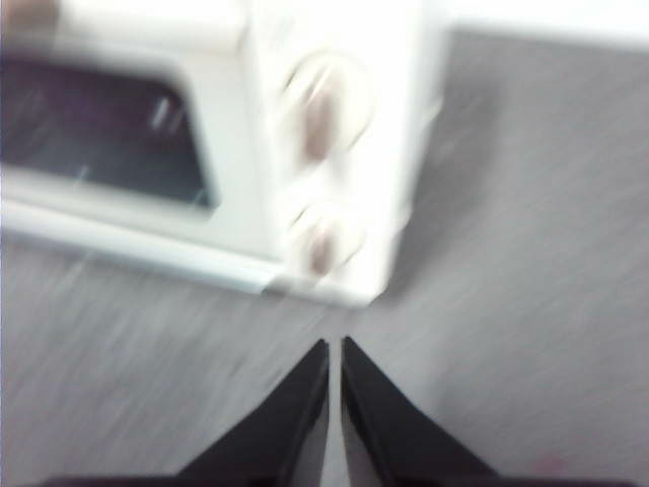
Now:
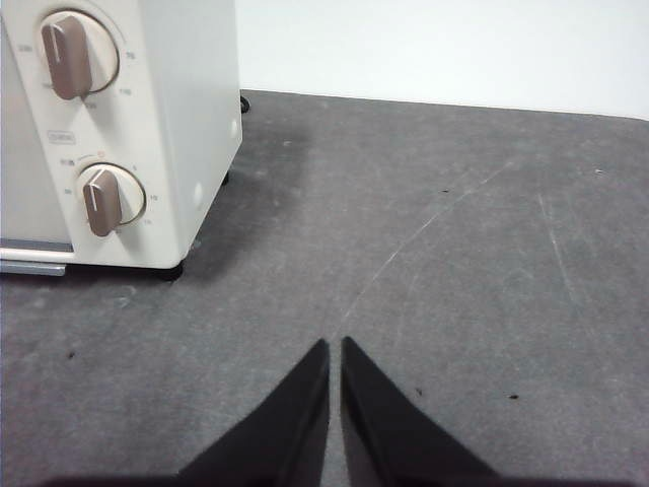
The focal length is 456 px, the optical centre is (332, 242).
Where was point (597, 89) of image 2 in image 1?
out of view
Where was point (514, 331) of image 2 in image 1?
out of view
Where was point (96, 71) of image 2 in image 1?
[342, 127]
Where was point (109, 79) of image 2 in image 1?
[354, 135]
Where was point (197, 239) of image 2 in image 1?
hidden
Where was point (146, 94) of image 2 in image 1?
[391, 152]
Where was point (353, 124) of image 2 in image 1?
[556, 75]
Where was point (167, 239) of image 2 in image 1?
[374, 275]
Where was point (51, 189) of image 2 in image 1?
[268, 217]
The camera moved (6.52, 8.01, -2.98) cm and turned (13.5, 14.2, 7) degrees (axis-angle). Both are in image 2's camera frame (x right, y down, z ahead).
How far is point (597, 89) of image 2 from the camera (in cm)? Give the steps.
Match in image 1: out of view, so can't triangulate
Depth ≈ 66.3 cm
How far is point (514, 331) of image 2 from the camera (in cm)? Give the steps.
Match in image 1: out of view, so can't triangulate
Depth ≈ 29.8 cm
